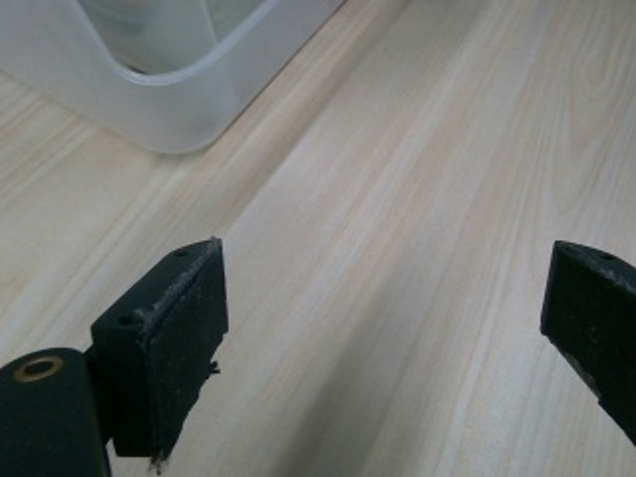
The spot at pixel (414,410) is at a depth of 0.147 m.
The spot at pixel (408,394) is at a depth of 0.149 m.
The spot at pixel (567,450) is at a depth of 0.143 m.
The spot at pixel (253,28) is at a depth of 0.157 m.
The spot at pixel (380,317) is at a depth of 0.161 m.
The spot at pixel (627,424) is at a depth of 0.065 m.
